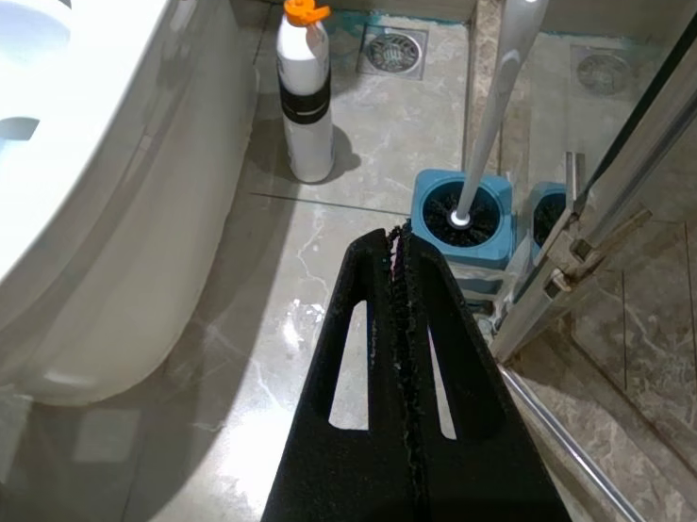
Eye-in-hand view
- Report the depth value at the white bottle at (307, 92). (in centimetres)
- 66.4 cm
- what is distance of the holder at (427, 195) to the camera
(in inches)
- 24.1 in
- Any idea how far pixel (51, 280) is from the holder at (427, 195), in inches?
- 14.3 in
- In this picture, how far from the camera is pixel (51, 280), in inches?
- 14.7 in
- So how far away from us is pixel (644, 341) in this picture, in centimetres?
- 55.6 cm
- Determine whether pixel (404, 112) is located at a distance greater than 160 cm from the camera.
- No
